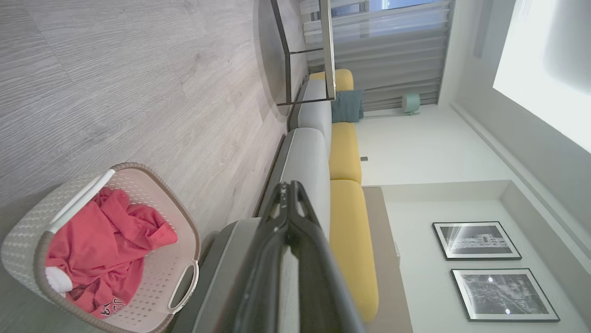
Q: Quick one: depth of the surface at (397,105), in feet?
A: 13.5 feet
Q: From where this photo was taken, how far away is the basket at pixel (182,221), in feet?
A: 1.7 feet
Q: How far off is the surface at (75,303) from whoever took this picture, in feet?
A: 1.1 feet
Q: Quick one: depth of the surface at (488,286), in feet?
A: 6.5 feet
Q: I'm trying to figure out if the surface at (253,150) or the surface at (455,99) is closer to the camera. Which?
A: the surface at (253,150)
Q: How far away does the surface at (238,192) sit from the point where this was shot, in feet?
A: 3.4 feet
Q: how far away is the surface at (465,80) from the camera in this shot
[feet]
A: 12.2 feet
